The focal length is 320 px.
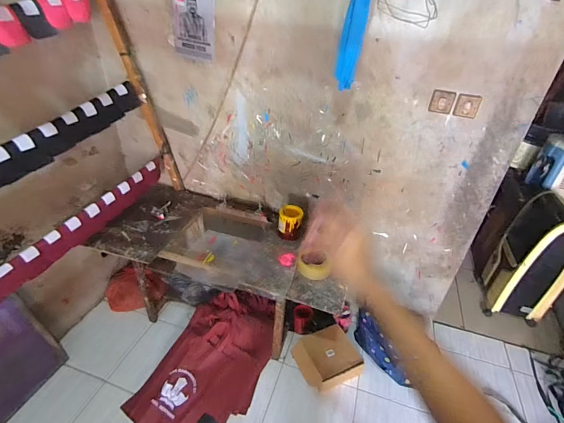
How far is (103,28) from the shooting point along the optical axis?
61.16 inches

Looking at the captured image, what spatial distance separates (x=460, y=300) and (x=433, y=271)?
0.696 m

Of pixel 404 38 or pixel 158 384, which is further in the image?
pixel 158 384

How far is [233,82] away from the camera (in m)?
1.467

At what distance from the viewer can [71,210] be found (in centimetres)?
171.4

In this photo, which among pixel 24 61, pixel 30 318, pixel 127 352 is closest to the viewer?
pixel 24 61

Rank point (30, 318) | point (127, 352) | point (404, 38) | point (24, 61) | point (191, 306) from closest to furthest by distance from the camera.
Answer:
point (404, 38), point (24, 61), point (30, 318), point (127, 352), point (191, 306)

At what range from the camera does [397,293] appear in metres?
1.728

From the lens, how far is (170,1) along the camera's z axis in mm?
1368

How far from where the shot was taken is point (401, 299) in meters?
1.723

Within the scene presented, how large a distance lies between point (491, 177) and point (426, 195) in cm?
25.6

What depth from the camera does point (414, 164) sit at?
138.3cm

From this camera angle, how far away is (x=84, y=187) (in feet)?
5.761

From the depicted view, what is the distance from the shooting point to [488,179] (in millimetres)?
1294

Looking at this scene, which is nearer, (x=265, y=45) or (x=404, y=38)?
(x=404, y=38)

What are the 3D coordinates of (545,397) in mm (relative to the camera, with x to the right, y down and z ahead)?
(1271, 901, 1512)

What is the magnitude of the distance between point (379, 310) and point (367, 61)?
1.288 meters

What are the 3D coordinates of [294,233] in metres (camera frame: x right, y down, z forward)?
(0.058, 0.108, 1.499)

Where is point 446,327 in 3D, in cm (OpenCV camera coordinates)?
(99.8, 70.6, 191.0)

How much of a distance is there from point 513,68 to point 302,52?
29.77 inches

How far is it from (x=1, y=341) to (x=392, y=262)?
1.793 meters

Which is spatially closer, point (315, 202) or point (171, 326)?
point (315, 202)

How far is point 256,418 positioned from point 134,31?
73.41 inches
